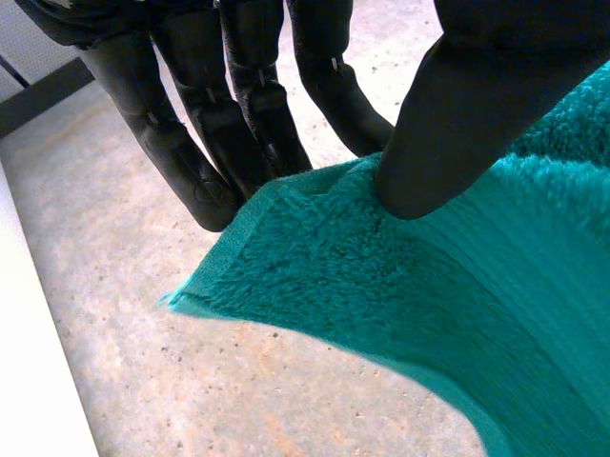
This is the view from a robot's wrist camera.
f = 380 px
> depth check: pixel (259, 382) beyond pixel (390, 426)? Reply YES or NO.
YES
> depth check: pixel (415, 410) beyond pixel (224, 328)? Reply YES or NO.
NO
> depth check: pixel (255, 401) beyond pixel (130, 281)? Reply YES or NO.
NO
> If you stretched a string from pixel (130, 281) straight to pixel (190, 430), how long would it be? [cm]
roughly 30.9 cm
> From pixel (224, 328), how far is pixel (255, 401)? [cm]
roughly 12.6 cm
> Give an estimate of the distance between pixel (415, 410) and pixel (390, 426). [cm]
roughly 3.6 cm
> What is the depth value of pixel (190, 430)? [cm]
roughly 52.3 cm
